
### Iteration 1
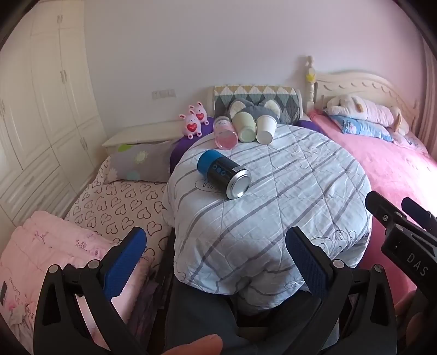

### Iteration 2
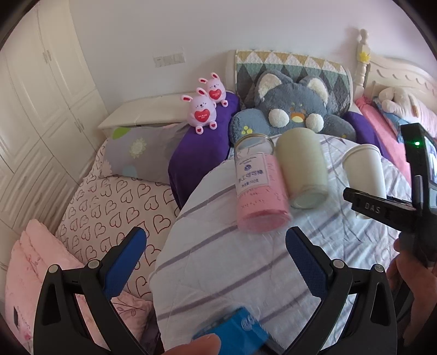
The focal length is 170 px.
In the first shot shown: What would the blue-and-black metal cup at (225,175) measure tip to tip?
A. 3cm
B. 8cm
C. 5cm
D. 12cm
D.
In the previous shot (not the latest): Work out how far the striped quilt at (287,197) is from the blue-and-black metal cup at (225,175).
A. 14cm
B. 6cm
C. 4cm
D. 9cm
A.
